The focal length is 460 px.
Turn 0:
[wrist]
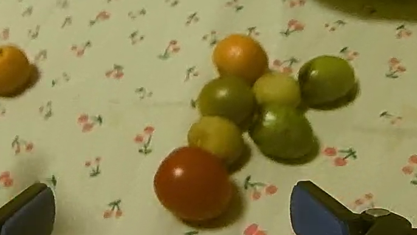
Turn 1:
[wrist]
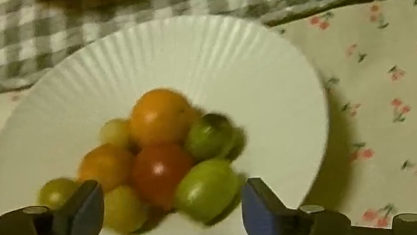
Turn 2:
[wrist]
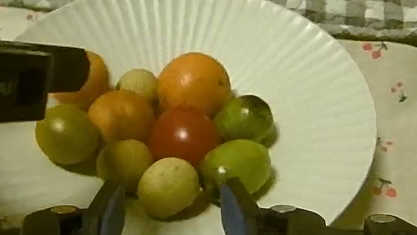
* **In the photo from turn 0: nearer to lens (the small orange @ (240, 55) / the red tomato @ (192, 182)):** the red tomato
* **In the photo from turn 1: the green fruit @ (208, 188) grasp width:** 1.3 inches
